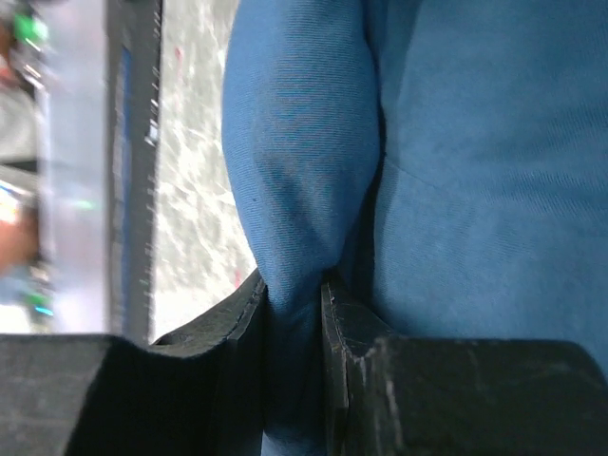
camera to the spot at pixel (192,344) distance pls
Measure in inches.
roughly 2.8 in
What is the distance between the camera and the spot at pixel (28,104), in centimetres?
roughly 84.1 cm
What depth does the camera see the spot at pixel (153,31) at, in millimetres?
roughly 293 mm
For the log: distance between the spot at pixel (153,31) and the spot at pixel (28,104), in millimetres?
roughly 766 mm
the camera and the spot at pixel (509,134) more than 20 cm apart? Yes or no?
no
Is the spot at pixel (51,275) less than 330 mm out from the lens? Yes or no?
no
